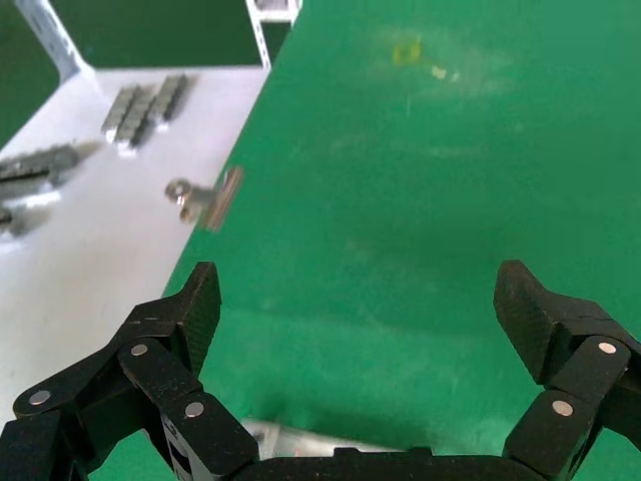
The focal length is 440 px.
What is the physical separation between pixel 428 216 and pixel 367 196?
2.22 inches

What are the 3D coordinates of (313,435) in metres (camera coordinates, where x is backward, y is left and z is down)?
(-0.256, 0.004, 0.116)

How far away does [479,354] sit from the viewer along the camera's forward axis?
288 mm

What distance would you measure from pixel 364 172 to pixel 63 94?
1.951 ft

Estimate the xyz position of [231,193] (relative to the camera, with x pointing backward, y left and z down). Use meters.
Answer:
(-0.403, 0.082, -0.043)

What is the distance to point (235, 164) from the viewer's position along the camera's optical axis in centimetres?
42.9

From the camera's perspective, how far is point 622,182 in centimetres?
35.8

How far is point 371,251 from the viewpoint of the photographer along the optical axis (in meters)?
0.35

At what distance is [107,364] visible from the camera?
0.10 meters

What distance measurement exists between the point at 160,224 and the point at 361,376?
0.34 metres

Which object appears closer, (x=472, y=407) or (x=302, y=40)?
(x=472, y=407)

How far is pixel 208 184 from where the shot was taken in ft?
1.80

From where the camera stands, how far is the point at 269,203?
39.3 cm

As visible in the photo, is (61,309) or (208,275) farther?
(61,309)

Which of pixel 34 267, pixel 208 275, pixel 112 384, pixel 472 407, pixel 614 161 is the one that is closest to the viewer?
pixel 112 384

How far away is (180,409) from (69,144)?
63.2 cm

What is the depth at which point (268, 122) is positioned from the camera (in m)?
0.46

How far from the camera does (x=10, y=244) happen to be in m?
0.55

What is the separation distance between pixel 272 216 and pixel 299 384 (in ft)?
0.50

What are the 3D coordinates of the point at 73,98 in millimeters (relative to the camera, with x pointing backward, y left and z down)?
(-713, 403, -231)

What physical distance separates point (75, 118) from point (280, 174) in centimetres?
44.7

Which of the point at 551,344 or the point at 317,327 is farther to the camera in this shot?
the point at 317,327

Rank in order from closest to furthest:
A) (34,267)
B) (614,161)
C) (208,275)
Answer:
1. (208,275)
2. (614,161)
3. (34,267)
